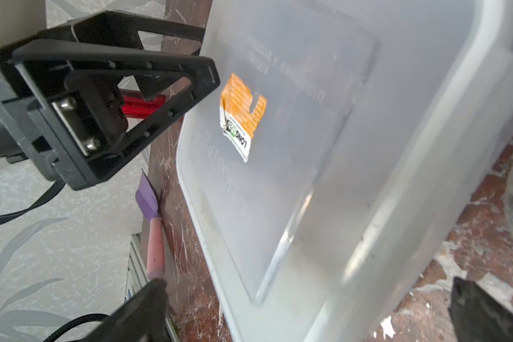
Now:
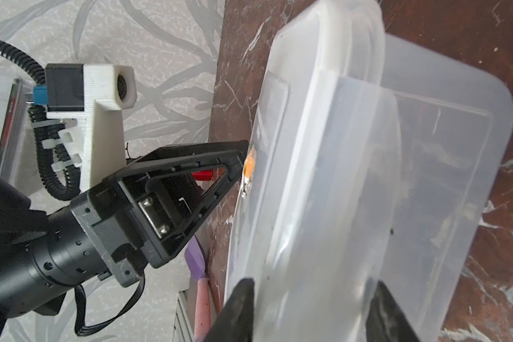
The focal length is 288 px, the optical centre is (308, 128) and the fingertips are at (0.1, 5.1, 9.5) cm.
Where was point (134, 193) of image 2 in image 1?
[45, 88]
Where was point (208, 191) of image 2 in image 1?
[162, 106]
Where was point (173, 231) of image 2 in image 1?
[105, 149]
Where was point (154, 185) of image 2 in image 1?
[78, 81]
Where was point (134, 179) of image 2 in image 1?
[47, 66]
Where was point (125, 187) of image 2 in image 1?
[30, 77]
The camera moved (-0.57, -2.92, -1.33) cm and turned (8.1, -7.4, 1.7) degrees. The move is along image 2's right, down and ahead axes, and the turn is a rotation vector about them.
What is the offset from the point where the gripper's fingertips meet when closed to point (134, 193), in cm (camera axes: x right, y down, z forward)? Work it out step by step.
Match in image 1: (45, 88)
Lens distortion: small, but non-square pixels can throw off triangulation
Estimated depth ≈ 18.9 cm
Right of the camera ≈ -11.4 cm
Down from the camera ≈ 4.0 cm
Offset = (right, down, depth) - fingertips = (-11.4, 4.0, 18.9) - (0.1, 5.1, 9.5) = (-11.5, -1.1, 9.4) cm
Between the fingers? no
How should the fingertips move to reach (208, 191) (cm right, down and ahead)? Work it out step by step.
Match in image 1: (162, 106)
Lens distortion: small, but non-square pixels can throw off triangulation
Estimated depth ≈ 21.6 cm
Right of the camera ≈ -7.5 cm
Down from the camera ≈ 4.5 cm
Offset = (right, down, depth) - fingertips = (-7.5, 4.5, 21.6) - (0.1, 5.1, 9.5) = (-7.6, -0.6, 12.1) cm
Between the fingers? no
